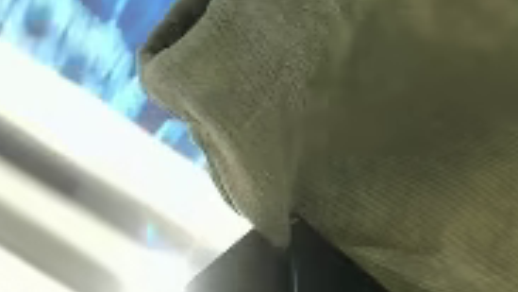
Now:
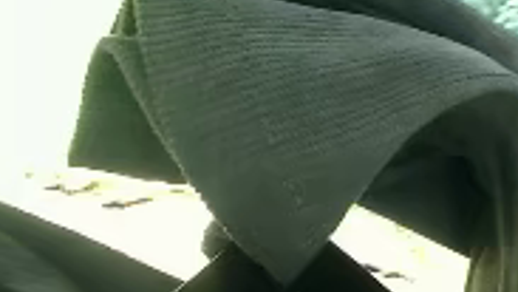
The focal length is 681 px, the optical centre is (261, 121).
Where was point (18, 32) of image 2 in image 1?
out of view
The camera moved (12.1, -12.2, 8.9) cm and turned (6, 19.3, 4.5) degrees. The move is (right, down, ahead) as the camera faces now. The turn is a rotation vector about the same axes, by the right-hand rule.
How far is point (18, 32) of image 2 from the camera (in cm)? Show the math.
Match in image 1: out of view, so can't triangulate
Depth ≈ 18.4 cm
